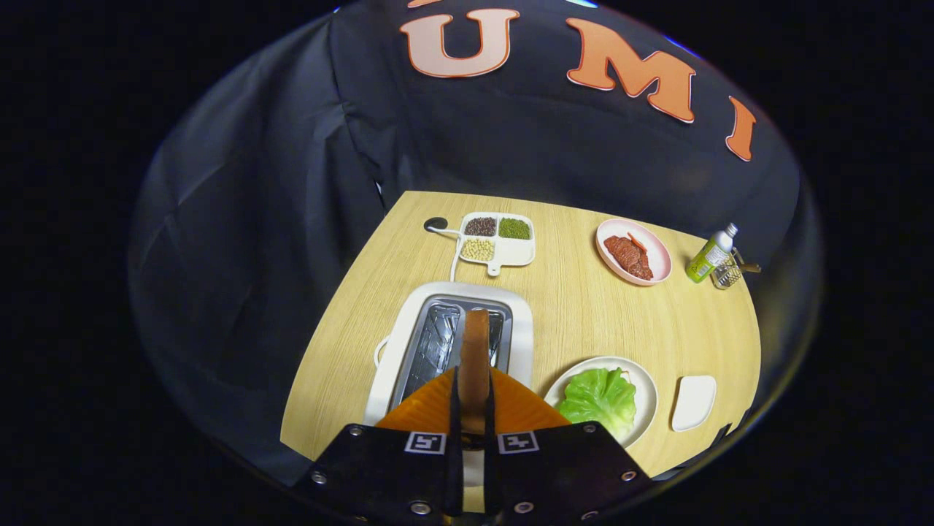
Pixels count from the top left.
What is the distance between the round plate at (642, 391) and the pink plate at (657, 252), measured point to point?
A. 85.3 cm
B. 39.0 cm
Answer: B.
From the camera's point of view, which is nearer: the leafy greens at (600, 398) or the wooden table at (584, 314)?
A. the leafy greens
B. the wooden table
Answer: A.
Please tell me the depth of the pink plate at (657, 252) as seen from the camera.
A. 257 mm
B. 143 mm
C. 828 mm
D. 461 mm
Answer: D.
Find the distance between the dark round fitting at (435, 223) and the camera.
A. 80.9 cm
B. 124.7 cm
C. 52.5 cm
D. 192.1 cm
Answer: C.
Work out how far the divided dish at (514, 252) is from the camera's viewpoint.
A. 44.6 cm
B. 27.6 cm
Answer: A.
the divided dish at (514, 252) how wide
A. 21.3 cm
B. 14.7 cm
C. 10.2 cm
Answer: B.
